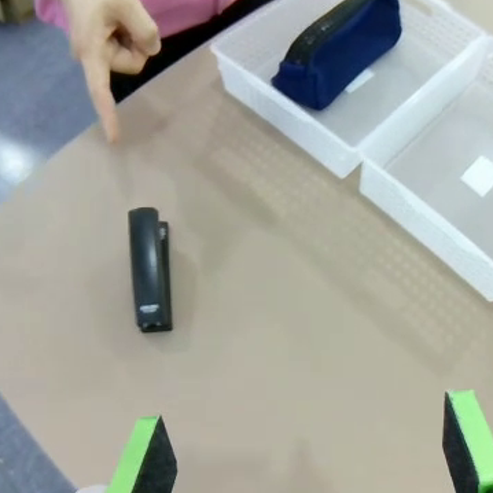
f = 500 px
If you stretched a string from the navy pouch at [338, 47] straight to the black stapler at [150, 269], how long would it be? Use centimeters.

Close to 33.8 cm.

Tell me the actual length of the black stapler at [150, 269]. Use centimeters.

Best guess, 11.9 cm.

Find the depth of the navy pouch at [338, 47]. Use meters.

Around 0.543 m.

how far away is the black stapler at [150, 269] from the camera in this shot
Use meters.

Its depth is about 0.460 m.

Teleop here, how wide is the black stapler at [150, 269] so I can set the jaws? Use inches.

Somewhere near 1.5 in.

